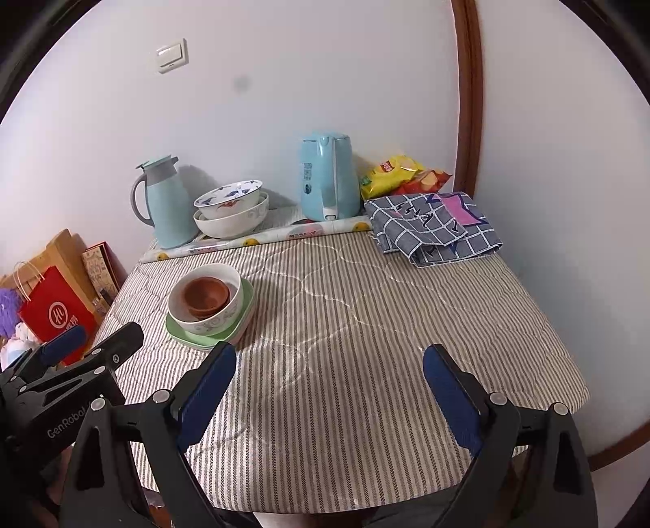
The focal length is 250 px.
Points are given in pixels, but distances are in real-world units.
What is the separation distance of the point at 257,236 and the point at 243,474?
0.46 m

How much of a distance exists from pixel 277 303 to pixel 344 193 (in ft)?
0.96

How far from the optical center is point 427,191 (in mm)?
525

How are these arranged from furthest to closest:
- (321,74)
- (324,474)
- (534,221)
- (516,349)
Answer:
1. (321,74)
2. (534,221)
3. (516,349)
4. (324,474)

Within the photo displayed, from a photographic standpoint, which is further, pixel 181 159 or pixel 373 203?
pixel 181 159

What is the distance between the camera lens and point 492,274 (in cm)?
42.2

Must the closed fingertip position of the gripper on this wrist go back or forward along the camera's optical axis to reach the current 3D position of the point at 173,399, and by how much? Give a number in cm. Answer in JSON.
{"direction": "back", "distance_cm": 6.1}

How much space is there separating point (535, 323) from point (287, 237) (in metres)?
0.52

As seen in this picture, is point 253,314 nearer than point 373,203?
Yes

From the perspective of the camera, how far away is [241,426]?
0.25 m

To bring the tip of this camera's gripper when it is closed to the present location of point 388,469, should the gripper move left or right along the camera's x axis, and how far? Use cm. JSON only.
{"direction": "right", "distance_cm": 6.2}

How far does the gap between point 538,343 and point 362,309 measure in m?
0.31

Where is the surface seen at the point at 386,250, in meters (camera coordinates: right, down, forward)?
(0.108, -0.051, 0.477)

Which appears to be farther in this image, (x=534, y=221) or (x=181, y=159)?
(x=181, y=159)

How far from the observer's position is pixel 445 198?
0.51 m

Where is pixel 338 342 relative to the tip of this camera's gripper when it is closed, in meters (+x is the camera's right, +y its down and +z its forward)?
(0.010, 0.054, 0.213)

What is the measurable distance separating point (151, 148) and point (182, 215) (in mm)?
253

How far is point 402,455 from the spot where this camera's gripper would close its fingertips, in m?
0.20

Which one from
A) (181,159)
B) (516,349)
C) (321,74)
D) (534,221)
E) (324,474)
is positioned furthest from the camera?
(181,159)

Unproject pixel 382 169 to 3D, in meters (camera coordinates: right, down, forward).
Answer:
(0.137, -0.284, 0.605)

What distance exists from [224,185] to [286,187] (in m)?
0.18

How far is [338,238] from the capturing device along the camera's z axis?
1.772 feet

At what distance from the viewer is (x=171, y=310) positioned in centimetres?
30.9

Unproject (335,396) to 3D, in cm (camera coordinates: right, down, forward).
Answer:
(0.7, 14.5, 28.1)

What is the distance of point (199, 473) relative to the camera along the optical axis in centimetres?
19.8

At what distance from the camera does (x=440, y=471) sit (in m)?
0.19

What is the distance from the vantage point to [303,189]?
1.842 ft
